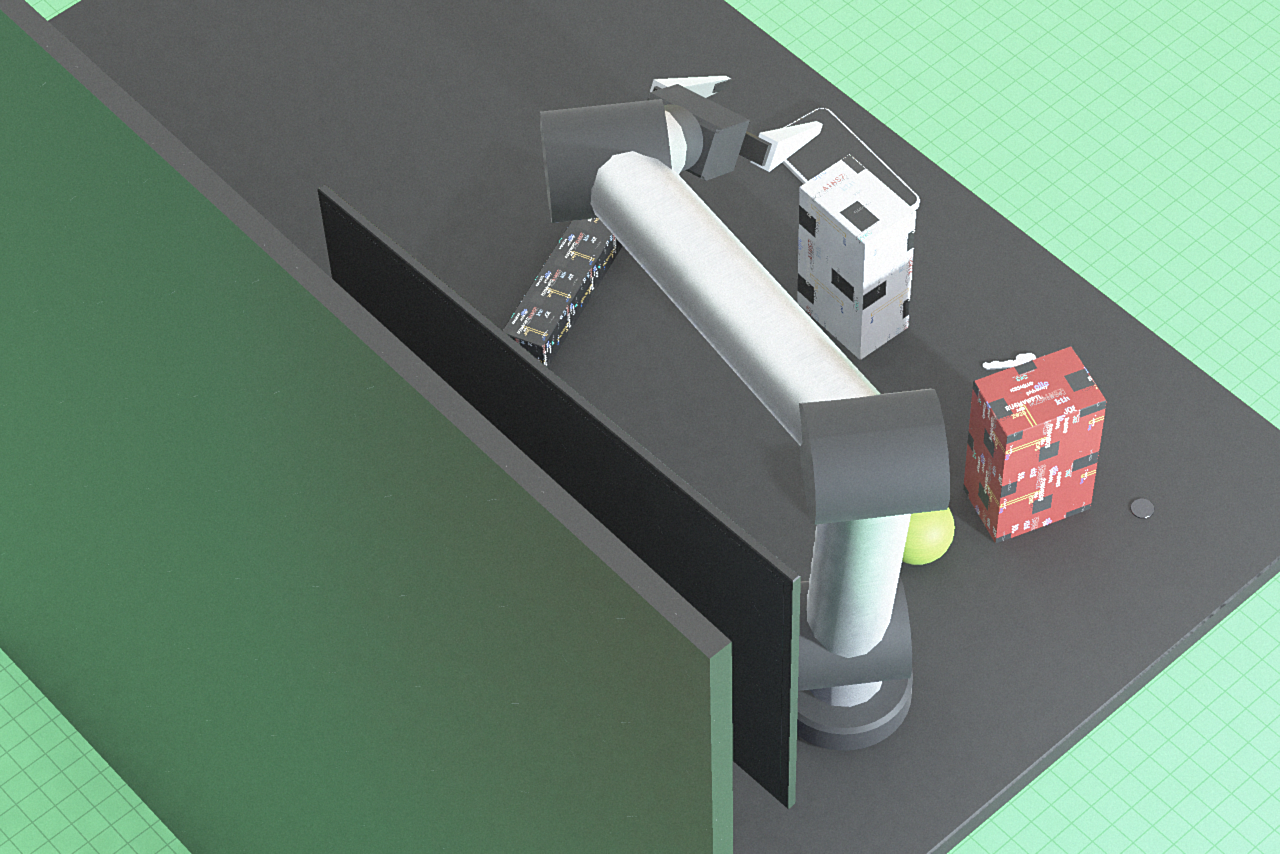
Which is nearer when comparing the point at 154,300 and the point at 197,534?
the point at 154,300

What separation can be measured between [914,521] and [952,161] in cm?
159.1

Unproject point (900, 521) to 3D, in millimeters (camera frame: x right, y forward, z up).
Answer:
(200, 2442, -72)

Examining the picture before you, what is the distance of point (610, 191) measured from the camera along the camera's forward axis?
2.562 metres

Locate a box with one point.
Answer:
[855,256]

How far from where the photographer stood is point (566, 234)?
10.104 ft

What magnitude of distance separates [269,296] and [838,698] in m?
0.658

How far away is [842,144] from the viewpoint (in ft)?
10.439

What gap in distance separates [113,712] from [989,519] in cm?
120.9

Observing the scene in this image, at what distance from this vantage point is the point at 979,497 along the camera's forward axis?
289.8 centimetres

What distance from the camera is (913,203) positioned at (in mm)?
3133

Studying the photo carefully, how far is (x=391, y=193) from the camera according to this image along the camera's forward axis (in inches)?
124.81

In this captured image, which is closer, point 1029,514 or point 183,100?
point 1029,514

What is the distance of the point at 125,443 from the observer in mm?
2951

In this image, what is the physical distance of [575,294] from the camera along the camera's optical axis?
9.960ft

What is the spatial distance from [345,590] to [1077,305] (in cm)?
81.0

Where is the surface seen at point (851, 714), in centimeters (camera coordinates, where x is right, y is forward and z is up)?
(18.3, 275.5, -24.8)

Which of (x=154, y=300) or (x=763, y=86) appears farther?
(x=763, y=86)
